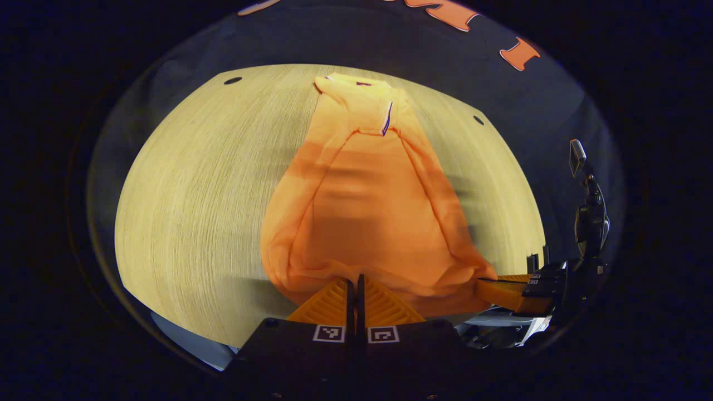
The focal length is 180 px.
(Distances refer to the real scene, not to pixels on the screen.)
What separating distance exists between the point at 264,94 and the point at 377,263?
44.6 cm

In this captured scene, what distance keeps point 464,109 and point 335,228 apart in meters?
0.710

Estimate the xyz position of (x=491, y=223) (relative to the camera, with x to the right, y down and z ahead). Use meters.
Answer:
(0.258, 0.037, 0.273)

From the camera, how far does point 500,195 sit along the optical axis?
0.319m

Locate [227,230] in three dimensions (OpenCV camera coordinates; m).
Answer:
(-0.154, 0.032, 0.169)

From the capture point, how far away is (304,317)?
8.1cm

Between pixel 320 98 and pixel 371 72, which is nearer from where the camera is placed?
pixel 320 98

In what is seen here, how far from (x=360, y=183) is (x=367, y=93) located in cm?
30.1

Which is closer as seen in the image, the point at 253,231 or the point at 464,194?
the point at 253,231

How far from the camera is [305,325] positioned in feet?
0.217

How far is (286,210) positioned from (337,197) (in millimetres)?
64

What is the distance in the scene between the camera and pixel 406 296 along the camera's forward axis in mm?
172

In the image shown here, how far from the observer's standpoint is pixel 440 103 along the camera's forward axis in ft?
1.493

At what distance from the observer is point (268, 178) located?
21.0cm

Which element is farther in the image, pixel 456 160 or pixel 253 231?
pixel 456 160

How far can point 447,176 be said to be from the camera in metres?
0.289

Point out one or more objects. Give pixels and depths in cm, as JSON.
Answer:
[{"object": "table", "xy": [211, 195], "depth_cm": 18.0}, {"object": "shirt", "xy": [362, 211], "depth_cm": 21.6}]

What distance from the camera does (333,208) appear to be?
21.0 centimetres
